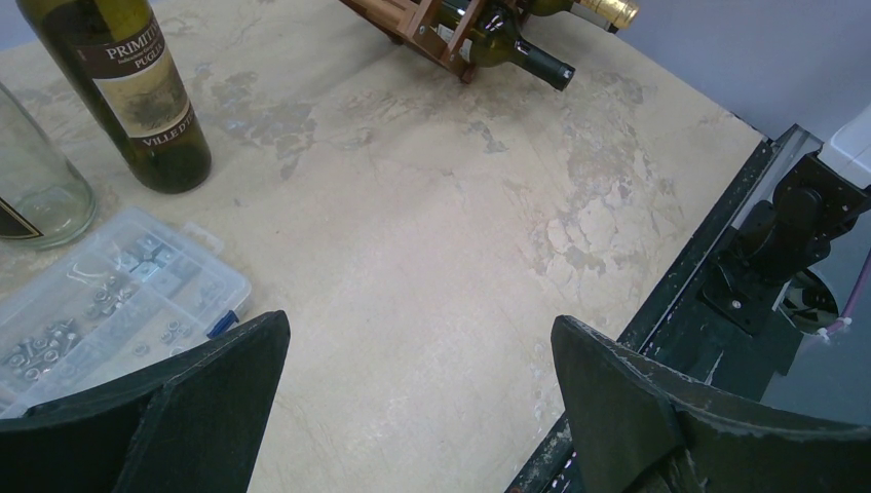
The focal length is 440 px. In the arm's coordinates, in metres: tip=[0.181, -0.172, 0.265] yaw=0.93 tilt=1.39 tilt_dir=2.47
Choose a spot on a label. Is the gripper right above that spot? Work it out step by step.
Label: pixel (128, 66)
Where the gripper would land: (384, 438)
Gap right in the image ≈ -0.208 m
Gap up in the image ≈ 0.222 m
Image right, in the arm's axes = (cos(yaw), sin(yaw)) = (cos(0.93), sin(0.93)) = (0.598, 0.802)
Image up, in the arm's axes = (-sin(yaw), cos(yaw)) = (-0.802, 0.598)
Move = gap right × image right + gap up × image up = -0.208 × (0.598, 0.802) + 0.222 × (-0.802, 0.598) = (-0.302, -0.034) m
Target = tip + move = (0.181, -0.172) + (-0.302, -0.034) = (-0.121, -0.206) m
Distance to move = √((-0.302)² + (-0.034)²) = 0.304 m
Lined up (within 0.02 m)? 0.304 ≥ 0.02, so no
